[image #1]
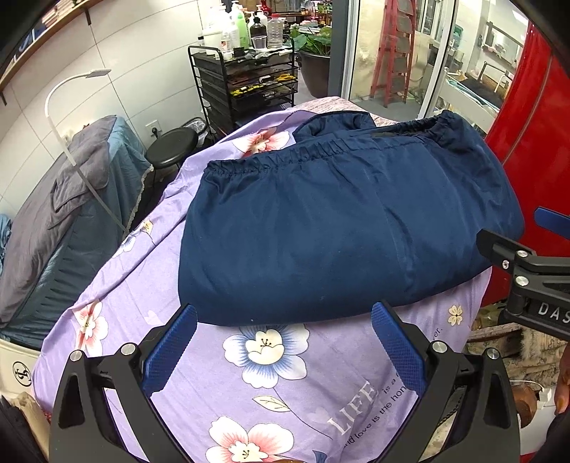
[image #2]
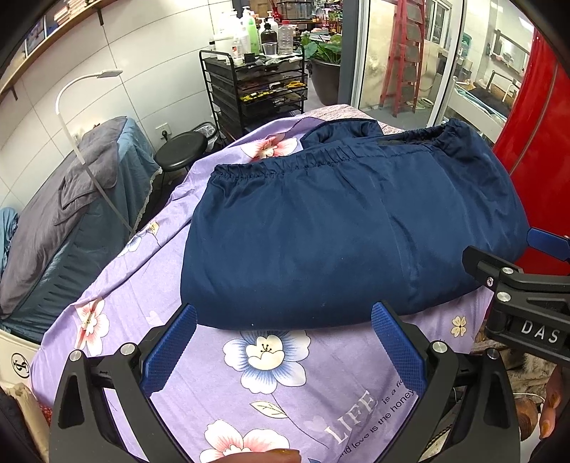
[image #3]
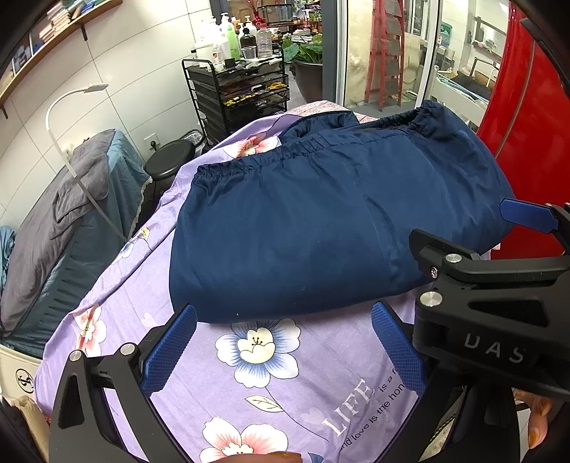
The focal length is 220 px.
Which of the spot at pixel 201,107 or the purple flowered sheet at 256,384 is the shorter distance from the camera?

The purple flowered sheet at 256,384.

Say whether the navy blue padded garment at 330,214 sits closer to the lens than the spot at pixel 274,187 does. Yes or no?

yes

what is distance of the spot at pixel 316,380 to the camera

29 cm.

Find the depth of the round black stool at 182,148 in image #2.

Depth: 103 cm.

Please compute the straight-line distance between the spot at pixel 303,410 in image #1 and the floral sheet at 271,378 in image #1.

About 8 cm.

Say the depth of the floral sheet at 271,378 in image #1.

I'd say 31 cm.

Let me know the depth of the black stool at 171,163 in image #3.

The depth is 101 cm.

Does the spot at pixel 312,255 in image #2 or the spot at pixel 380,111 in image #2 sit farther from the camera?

I'd go with the spot at pixel 380,111 in image #2.

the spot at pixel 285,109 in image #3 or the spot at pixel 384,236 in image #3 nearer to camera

The closer one is the spot at pixel 384,236 in image #3.

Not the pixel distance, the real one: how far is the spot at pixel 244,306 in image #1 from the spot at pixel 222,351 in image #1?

Just about 15 cm.

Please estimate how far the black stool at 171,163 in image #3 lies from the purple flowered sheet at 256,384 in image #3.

Roughly 111 cm in a straight line.

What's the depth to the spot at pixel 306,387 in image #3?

That's 29 cm.

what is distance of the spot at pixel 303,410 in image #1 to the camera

That's 28 cm.

